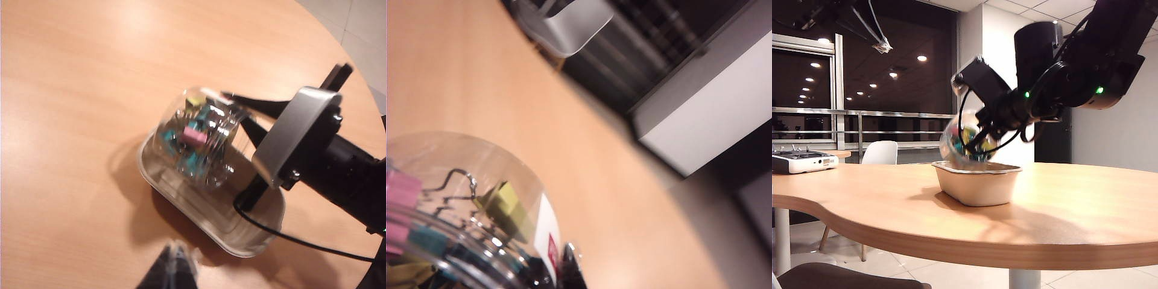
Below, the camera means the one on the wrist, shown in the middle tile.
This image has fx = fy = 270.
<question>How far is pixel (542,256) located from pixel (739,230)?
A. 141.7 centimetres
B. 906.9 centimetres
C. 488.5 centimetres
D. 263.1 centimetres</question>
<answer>C</answer>
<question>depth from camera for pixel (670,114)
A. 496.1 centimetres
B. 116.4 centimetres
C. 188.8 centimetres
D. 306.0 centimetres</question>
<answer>D</answer>
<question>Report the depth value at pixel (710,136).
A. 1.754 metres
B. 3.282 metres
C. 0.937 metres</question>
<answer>B</answer>
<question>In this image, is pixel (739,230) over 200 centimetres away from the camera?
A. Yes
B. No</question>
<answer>A</answer>
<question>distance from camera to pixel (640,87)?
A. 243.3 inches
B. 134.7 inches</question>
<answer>B</answer>
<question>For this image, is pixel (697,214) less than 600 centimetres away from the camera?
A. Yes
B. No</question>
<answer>A</answer>
